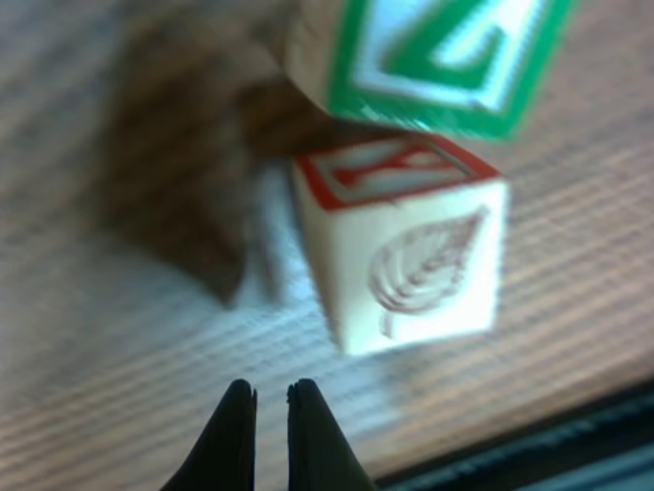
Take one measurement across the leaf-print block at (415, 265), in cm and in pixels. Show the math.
Physical size ≈ 3.9 cm
Edges: (391, 138), (429, 339)
Size in the image = √((429 - 391)² + (339 - 138)²) = 205 px
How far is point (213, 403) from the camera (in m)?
0.13
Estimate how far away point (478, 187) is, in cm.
6.8
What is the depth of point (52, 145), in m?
0.09
